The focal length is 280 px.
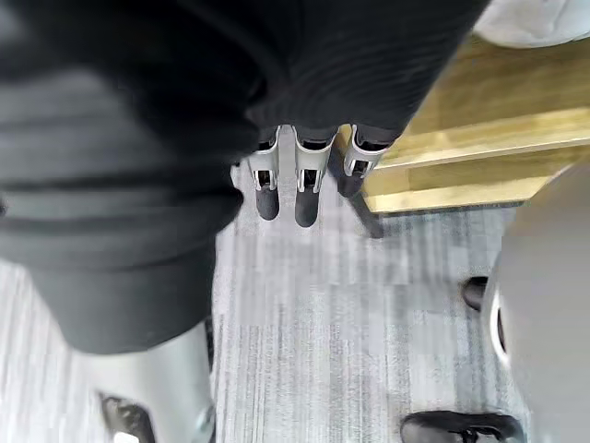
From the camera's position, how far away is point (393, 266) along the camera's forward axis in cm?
57.6

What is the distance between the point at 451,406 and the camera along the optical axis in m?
0.501

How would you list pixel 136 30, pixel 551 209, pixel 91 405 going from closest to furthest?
pixel 136 30 < pixel 551 209 < pixel 91 405

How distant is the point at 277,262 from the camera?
0.673 m

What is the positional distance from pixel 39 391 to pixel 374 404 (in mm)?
1183

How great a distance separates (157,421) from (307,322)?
59.5 cm

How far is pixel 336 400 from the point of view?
57.4cm

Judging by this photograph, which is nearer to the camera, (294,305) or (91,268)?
(91,268)

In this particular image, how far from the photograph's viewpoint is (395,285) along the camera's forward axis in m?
0.570

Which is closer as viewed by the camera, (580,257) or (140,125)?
(140,125)

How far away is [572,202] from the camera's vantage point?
0.097 metres

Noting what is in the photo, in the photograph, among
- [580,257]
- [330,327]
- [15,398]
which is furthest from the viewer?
[15,398]

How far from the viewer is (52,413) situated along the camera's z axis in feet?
3.042

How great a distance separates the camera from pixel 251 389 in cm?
64.5

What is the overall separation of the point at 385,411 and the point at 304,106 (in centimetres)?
63.3

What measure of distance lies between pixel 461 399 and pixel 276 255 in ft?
1.505

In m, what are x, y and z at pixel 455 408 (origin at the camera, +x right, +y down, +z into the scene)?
(0.307, 0.319, 0.498)

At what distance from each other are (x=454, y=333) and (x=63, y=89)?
24.72 inches

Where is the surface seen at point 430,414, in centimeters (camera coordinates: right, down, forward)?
(26.6, 33.8, 51.1)

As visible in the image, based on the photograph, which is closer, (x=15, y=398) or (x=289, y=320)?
(x=289, y=320)

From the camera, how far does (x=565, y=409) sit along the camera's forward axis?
125mm

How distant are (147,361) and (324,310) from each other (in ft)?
1.934

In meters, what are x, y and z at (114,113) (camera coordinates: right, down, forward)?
(-0.023, -0.016, 0.038)
